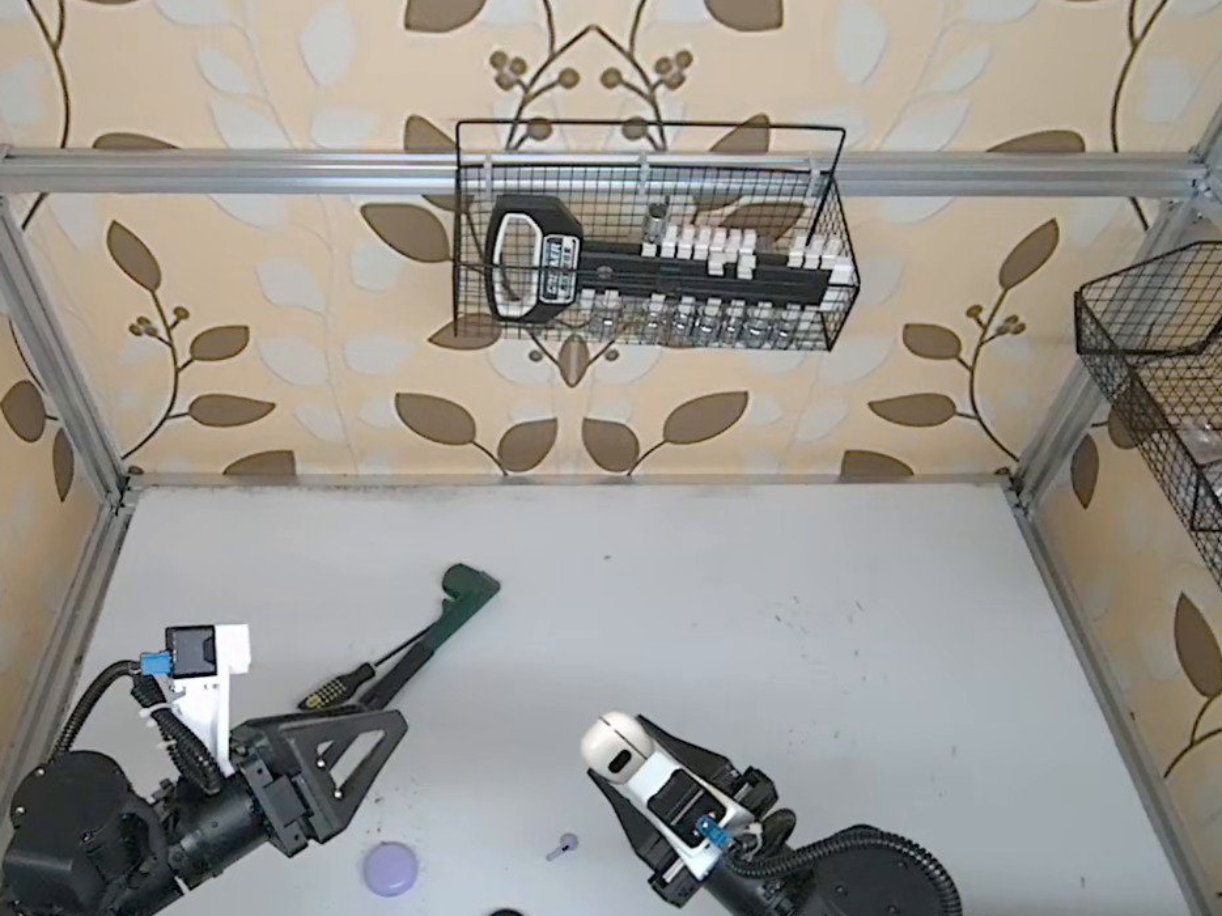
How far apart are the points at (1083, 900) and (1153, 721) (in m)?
0.268
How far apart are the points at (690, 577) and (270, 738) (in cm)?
67.1
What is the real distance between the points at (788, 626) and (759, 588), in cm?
6.0
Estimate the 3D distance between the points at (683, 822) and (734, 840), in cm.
3.0
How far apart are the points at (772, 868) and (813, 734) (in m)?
0.426
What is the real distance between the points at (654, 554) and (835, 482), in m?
0.276
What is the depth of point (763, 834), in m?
0.541
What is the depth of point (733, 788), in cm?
61.0
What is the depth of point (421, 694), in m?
1.045
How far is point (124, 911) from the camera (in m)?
0.535
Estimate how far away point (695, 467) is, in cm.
123.9
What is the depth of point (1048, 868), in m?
0.910
